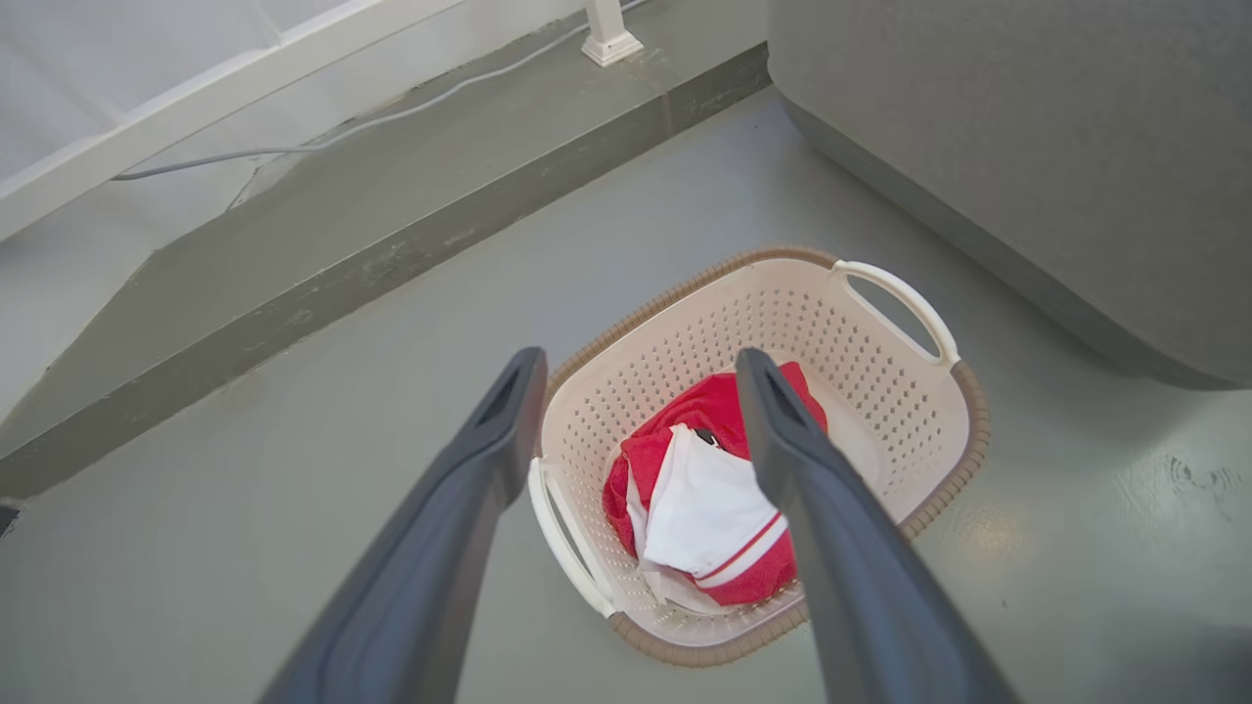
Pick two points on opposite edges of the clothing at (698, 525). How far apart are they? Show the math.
True size ≈ 16.7 cm
Edges: (658, 413), (727, 604)
Apparent size = √((727 - 658)² + (604 - 413)²) = 203 px
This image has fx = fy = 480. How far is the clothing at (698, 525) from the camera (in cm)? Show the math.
Depth = focal length · true size / apparent size = 480 · 16.7 / 203 = 39.5 cm
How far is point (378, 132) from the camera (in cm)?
71.5
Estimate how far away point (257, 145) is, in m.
0.73
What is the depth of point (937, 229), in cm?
48.1
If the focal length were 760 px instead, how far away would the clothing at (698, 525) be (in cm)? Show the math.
Depth = focal length · true size / apparent size = 760 · 16.7 / 203 = 62.5 cm
